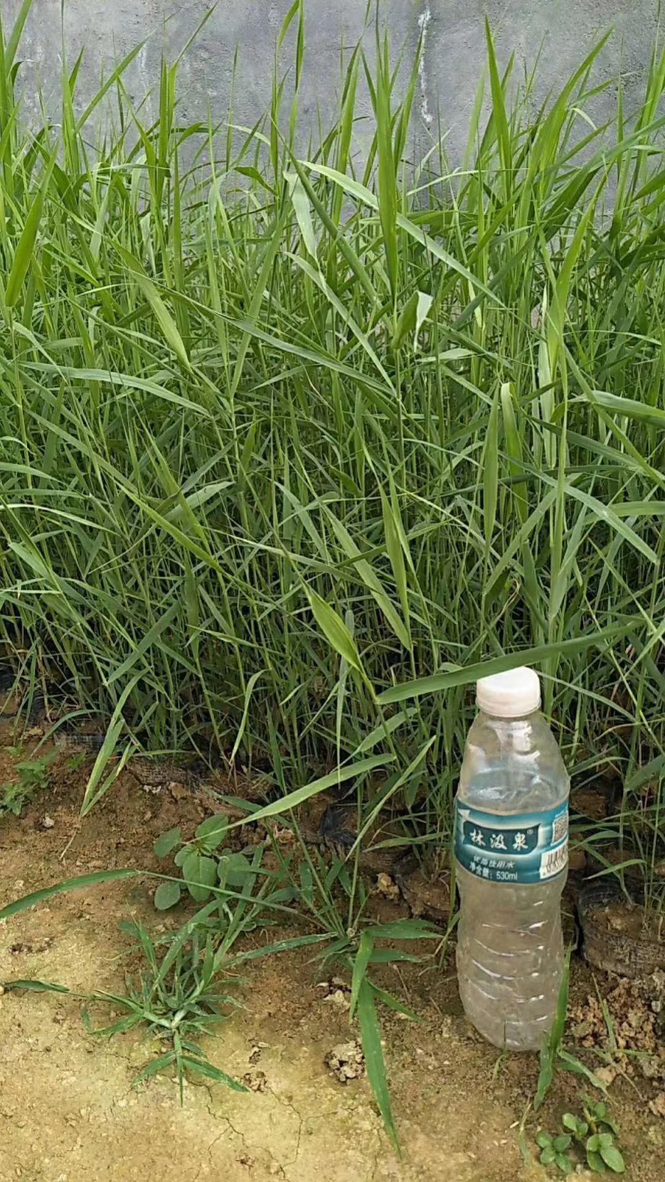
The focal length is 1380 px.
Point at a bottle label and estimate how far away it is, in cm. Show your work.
Position in the image: (511, 844)
Endpoints: (454, 841), (567, 846)
Apparent span = sqrt((567 - 454)^2 + (846 - 841)^2) = 113 px
Real span ≈ 6.2 cm
Distance = focal length * real span / apparent span = 1380 * 6.2 / 113 = 75.7 cm
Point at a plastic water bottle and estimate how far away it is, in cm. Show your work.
Position in the image: (513, 865)
Endpoints: (509, 1046), (513, 670)
Apparent span = sqrt((513 - 509)^2 + (1046 - 670)^2) = 376 px
Real span ≈ 22.1 cm
Distance = focal length * real span / apparent span = 1380 * 22.1 / 376 = 81.1 cm
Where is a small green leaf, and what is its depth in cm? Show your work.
Position in the image: (375, 1057)
Endpoints: (362, 981), (395, 1148)
Apparent span = sqrt((395 - 362)^2 + (1148 - 981)^2) = 170 px
Real span ≈ 9.6 cm
Distance = focal length * real span / apparent span = 1380 * 9.6 / 170 = 77.9 cm
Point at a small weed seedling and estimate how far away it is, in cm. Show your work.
Position in the image: (200, 863)
Endpoints: (155, 891), (229, 850)
Apparent span = sqrt((229 - 155)^2 + (891 - 850)^2) = 85 px
Real span ≈ 5.6 cm
Distance = focal length * real span / apparent span = 1380 * 5.6 / 85 = 90.9 cm
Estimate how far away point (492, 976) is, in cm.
84.7
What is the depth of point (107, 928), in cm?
91.1
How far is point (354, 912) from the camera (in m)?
0.897
